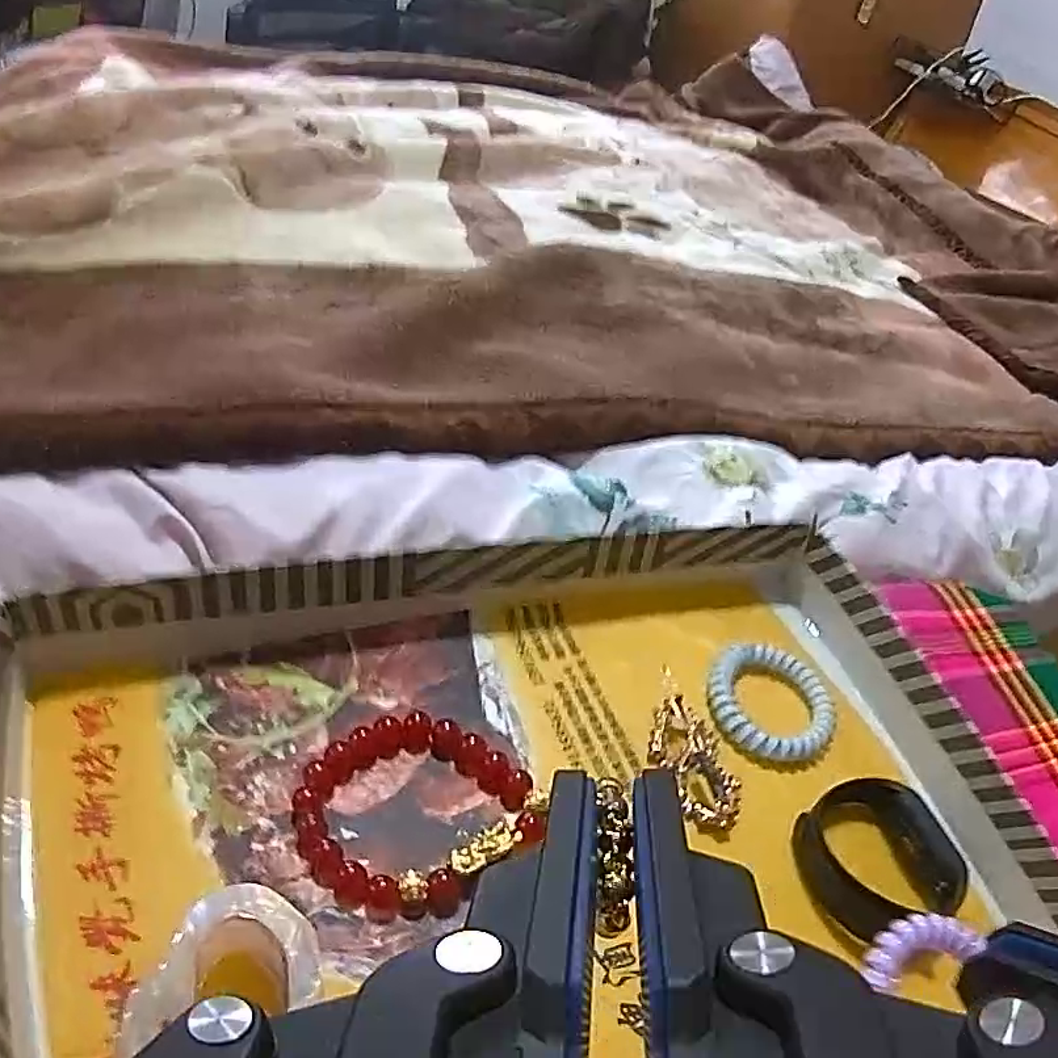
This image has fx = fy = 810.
How far should the jaws open to grab the pale blue coil (centimetres)?
Answer: about 5.3 centimetres
Which is farther away in this picture, the brown blanket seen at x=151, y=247 or the black wristband?
Answer: the brown blanket
